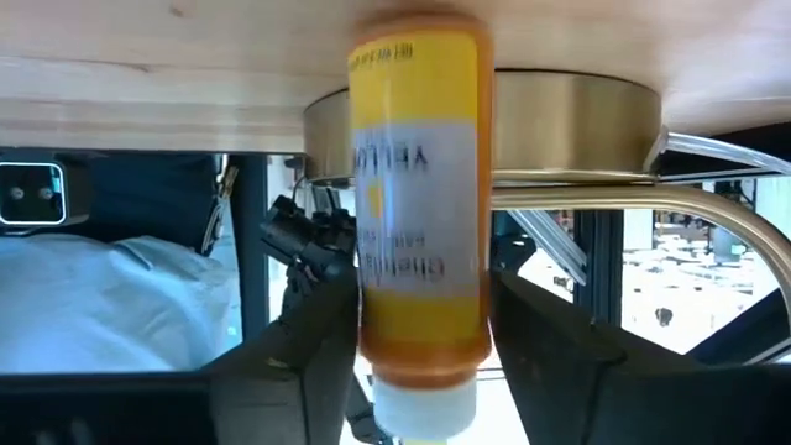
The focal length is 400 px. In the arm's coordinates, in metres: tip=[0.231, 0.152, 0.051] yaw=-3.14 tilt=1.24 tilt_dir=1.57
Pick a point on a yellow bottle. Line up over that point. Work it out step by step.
Yellow bottle: at (418, 186)
Going straight down, the gripper lands at: (434, 52)
Offset right in the picture ≈ -0.006 m
Offset up in the picture ≈ 0.023 m, after correcting for the viewing angle (in raw pixels, the point is below the landing spot)
Picture right, in the arm's axes = (cos(yaw), sin(yaw)) = (cos(-3.14), sin(-3.14)) = (-1.000, -0.002)
Picture up, in the arm's axes = (-sin(yaw), cos(yaw)) = (0.002, -1.000)
Move = offset right * picture right + offset up * picture up = -0.006 * (-1.000, -0.002) + 0.023 * (0.002, -1.000) = (0.006, -0.023) m
Goal = tip + move = (0.231, 0.152) + (0.006, -0.023) = (0.237, 0.129) m
Length of the move = sqrt(0.006^2 + (-0.023)^2) = 0.024 m
Lined up before the move (within 0.02 m)? 0.024 >= 0.02, so no
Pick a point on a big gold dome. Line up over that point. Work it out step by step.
Big gold dome: at (556, 124)
Going straight down, the gripper lands at: (434, 52)
Offset right in the picture ≈ 0.039 m
Offset up in the picture ≈ -0.014 m
Picture right, in the arm's axes = (cos(yaw), sin(yaw)) = (cos(-3.14), sin(-3.14)) = (-1.000, -0.002)
Picture up, in the arm's axes = (-sin(yaw), cos(yaw)) = (0.002, -1.000)
Move = offset right * picture right + offset up * picture up = 0.039 * (-1.000, -0.002) + (-0.014) * (0.002, -1.000) = (-0.039, 0.014) m
Goal = tip + move = (0.231, 0.152) + (-0.039, 0.014) = (0.192, 0.166) m
Length of the move = sqrt((-0.039)^2 + 0.014^2) = 0.041 m
Lined up before the move (within 0.02 m)? 0.041 >= 0.02, so no
